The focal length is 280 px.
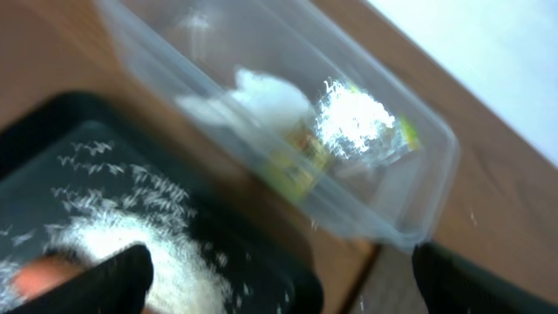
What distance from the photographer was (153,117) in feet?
0.89

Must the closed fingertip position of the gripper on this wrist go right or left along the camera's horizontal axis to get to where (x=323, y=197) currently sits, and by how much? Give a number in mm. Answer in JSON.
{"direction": "right", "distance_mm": 38}

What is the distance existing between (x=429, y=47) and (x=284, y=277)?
423 millimetres

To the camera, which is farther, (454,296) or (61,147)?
(61,147)

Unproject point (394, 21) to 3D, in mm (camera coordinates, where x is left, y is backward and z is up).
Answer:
(-184, -456, 221)

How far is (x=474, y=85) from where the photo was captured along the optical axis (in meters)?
0.46

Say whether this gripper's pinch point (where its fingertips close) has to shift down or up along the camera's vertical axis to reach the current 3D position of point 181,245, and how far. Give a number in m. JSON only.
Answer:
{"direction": "down", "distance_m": 0.042}

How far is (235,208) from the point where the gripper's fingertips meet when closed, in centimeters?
17.2

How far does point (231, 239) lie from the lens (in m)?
0.26

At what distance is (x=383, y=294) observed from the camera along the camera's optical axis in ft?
0.97

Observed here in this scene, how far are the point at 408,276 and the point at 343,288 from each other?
0.08 meters

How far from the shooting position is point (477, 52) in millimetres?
426

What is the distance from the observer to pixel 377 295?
11.52 inches

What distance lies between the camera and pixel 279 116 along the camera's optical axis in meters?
0.29

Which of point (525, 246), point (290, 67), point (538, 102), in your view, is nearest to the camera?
point (290, 67)

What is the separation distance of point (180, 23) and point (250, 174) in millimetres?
186

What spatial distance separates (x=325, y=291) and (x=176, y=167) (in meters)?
0.19

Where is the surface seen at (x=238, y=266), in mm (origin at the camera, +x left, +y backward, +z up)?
(38, -254, -98)

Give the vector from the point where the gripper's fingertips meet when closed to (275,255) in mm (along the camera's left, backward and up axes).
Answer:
(4, -166, -57)

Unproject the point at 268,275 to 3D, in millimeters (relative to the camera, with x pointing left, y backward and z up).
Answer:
(12, -261, -109)

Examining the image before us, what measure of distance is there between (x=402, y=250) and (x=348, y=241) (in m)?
0.07

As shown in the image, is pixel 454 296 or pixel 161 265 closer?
pixel 454 296

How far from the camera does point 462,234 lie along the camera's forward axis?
364 millimetres

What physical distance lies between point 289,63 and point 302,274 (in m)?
0.22

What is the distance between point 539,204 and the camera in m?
0.44

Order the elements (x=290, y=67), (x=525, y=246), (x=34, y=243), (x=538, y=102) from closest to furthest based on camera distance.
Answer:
(x=34, y=243) → (x=290, y=67) → (x=525, y=246) → (x=538, y=102)
